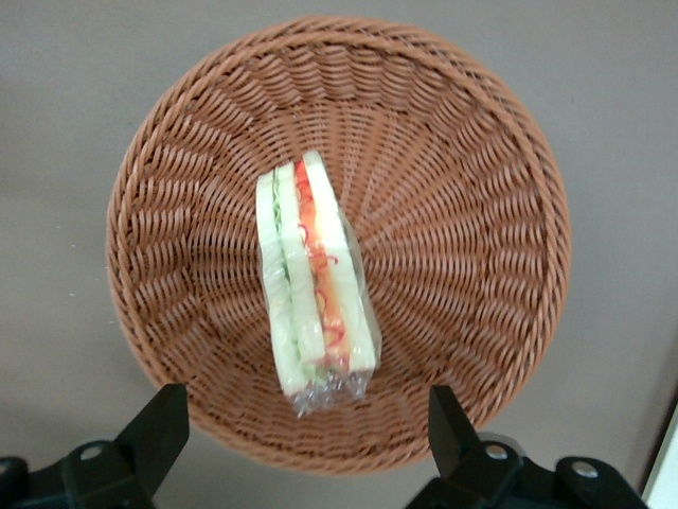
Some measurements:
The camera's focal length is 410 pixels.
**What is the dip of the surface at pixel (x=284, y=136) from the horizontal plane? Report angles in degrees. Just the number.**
1

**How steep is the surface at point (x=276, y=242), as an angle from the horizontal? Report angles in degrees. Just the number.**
46

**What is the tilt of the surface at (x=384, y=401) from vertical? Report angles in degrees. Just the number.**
32

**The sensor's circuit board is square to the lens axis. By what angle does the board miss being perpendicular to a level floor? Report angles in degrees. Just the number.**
81

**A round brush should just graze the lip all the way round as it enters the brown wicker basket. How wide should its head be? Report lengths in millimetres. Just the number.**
272

